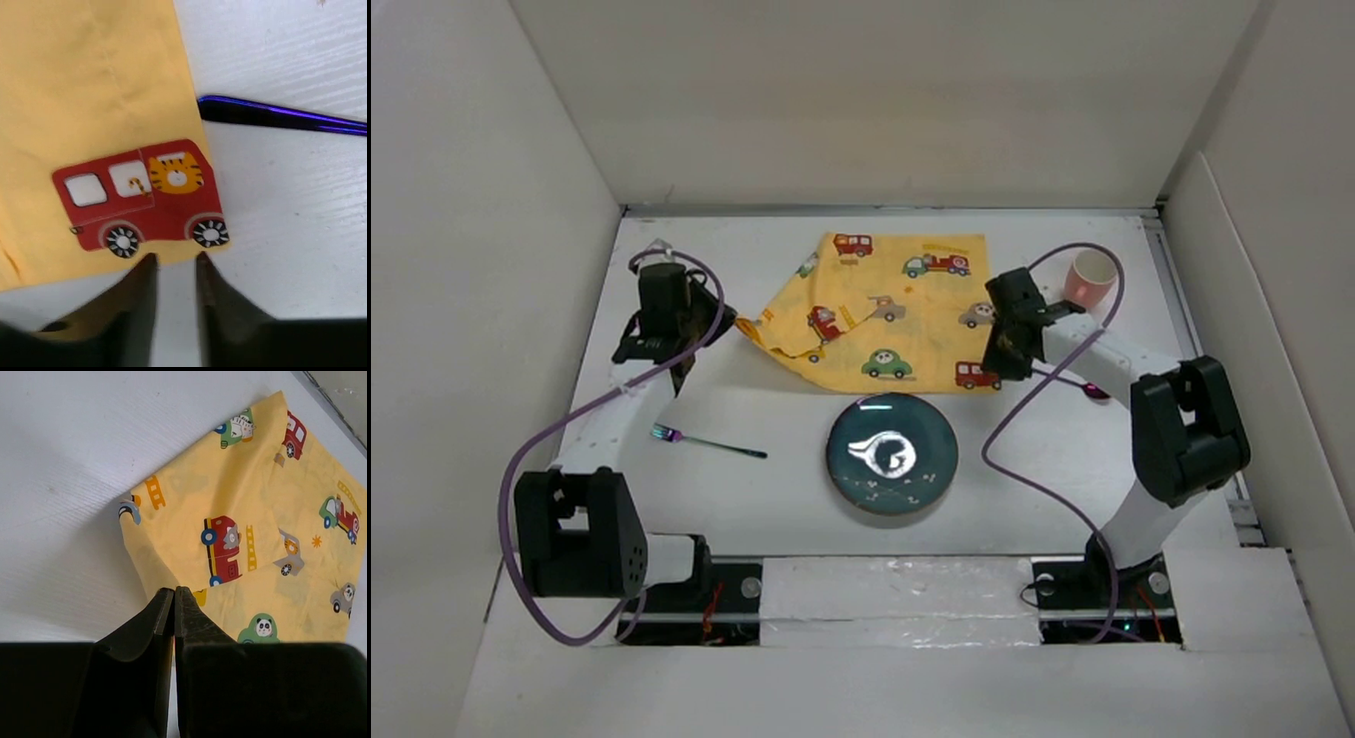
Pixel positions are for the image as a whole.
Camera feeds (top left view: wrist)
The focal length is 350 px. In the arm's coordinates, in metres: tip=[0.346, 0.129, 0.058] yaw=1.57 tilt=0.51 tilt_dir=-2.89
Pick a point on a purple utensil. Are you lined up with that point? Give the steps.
Purple utensil: pixel (329, 120)
Spot straight below the gripper: (187, 228)
Gap right in the image ~ 0.063 m
Gap up in the image ~ 0.054 m
Image right, in the arm's axes = (cos(yaw), sin(yaw)) = (cos(1.57), sin(1.57)) = (0.001, 1.000)
Image up, in the arm's axes = (-sin(yaw), cos(yaw)) = (-1.000, 0.001)
Move = gap right * image right + gap up * image up = 0.063 * (0.001, 1.000) + 0.054 * (-1.000, 0.001) = (-0.054, 0.063) m
Goal = tip + move = (0.346, 0.129) + (-0.054, 0.063) = (0.292, 0.192) m
Length of the move = sqrt((-0.054)**2 + 0.063**2) = 0.083 m
Lined up (within 0.02 m)? 0.083 >= 0.02, so no
